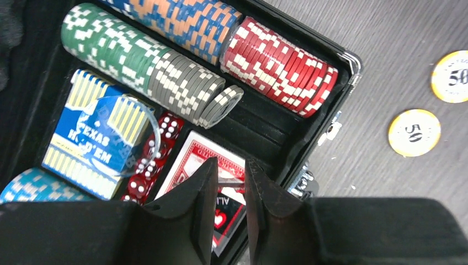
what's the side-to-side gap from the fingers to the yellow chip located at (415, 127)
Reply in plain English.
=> That's 153 millimeters right.
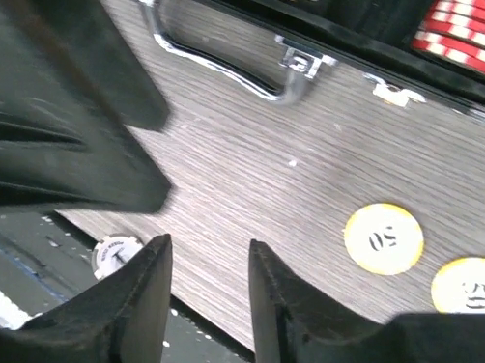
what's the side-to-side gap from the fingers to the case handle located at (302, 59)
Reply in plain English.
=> That's 45 millimeters right.
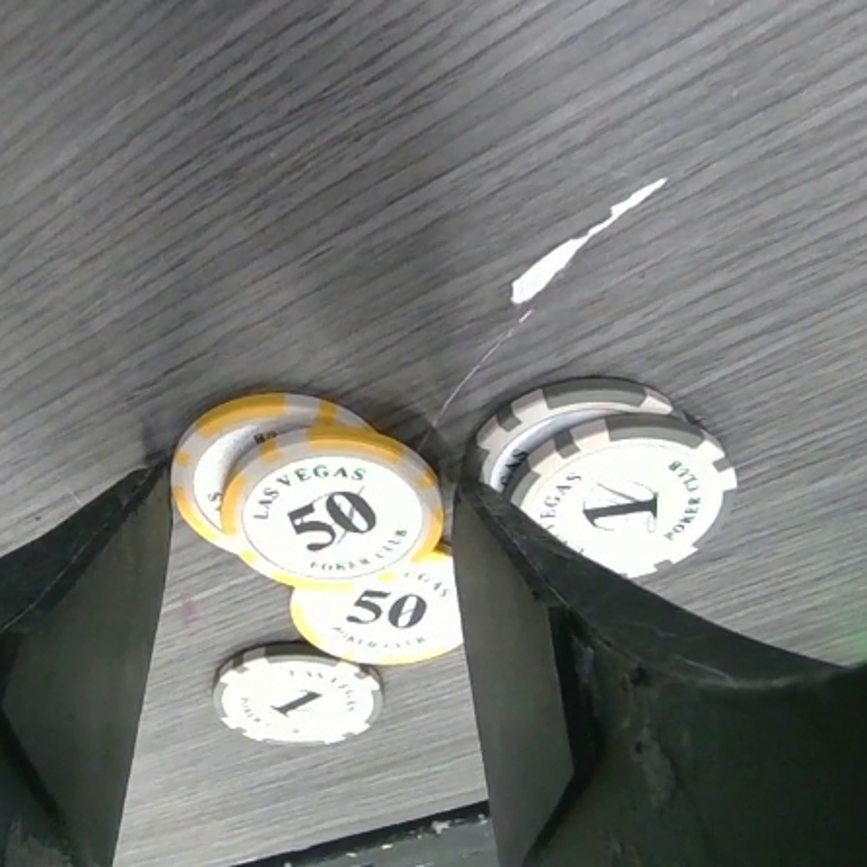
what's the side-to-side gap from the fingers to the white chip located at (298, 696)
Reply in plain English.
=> That's 3 millimeters left.
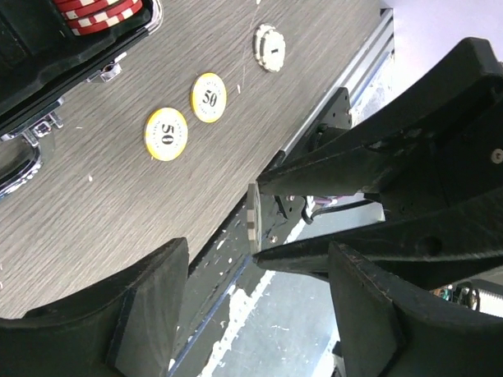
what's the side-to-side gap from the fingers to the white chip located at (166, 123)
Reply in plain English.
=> That's 68 millimeters left.
